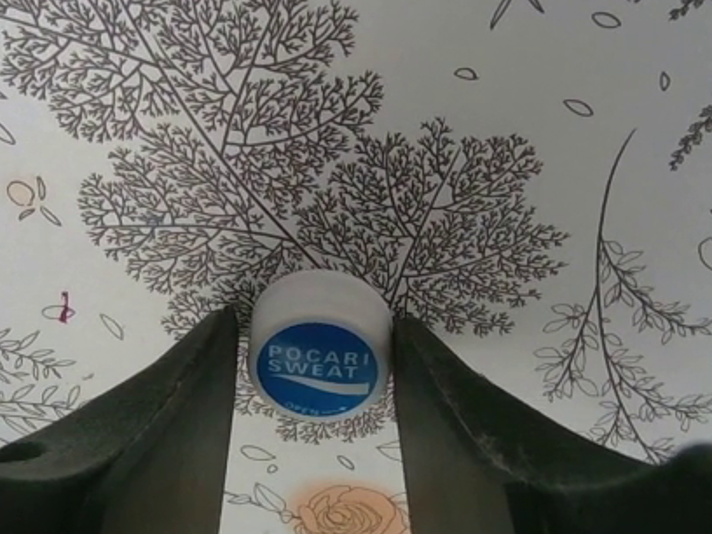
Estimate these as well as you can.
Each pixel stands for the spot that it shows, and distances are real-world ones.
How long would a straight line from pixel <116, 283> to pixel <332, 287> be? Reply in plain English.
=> The distance is about 5 cm.
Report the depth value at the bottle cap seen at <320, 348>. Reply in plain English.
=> 13 cm, roughly.
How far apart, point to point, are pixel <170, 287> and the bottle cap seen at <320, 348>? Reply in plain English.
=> Approximately 4 cm.
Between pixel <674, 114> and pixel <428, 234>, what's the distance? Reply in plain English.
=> Straight line: 5 cm.
